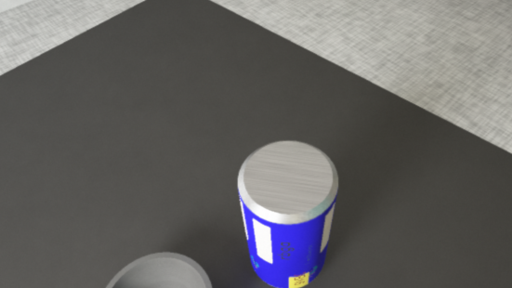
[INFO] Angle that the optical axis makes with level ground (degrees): 50
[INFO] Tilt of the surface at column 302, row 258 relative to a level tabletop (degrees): 90
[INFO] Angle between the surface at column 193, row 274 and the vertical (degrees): 28
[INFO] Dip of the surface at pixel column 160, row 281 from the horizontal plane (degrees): 50
